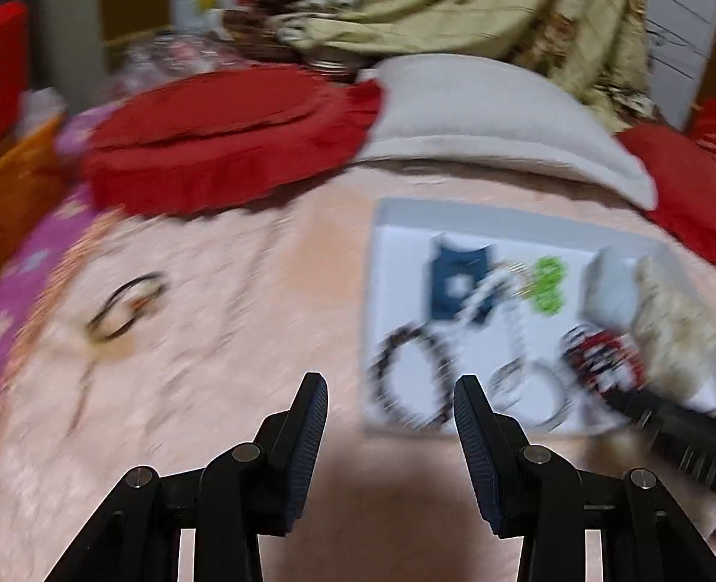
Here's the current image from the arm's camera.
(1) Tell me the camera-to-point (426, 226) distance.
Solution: 13.3 inches.
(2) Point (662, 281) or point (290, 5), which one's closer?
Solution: Closer: point (662, 281)
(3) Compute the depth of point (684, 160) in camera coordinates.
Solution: Estimated at 15.3 inches.
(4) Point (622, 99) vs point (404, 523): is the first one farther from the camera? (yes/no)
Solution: Yes.
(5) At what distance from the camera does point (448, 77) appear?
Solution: It's roughly 15.7 inches from the lens.
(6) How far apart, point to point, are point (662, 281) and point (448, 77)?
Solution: The distance is about 13.5 inches.
